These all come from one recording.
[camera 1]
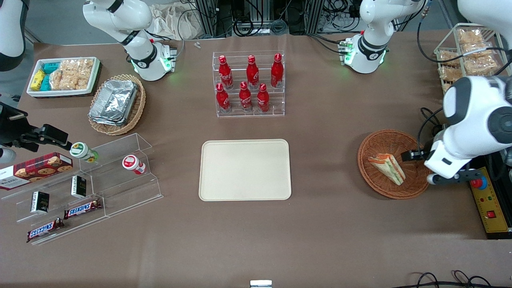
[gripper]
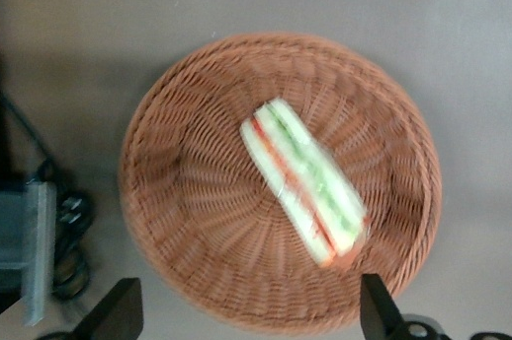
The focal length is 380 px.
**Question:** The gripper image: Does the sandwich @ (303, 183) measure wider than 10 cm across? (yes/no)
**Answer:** No.

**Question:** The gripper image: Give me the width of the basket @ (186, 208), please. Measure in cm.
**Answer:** 29 cm.

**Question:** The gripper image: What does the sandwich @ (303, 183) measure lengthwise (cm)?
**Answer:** 15 cm.

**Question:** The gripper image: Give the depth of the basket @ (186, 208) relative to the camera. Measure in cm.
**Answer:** 40 cm.

